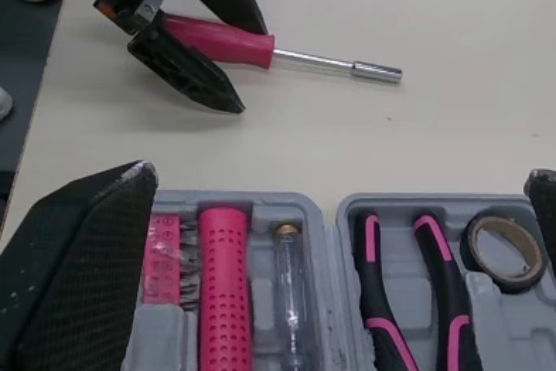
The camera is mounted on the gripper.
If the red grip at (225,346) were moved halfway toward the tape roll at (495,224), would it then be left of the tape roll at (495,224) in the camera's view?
Yes.
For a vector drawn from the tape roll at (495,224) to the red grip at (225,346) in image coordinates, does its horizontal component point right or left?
Left.
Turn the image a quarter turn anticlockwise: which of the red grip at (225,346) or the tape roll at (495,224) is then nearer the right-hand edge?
The red grip.
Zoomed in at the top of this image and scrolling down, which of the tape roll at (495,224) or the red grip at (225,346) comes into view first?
The tape roll.
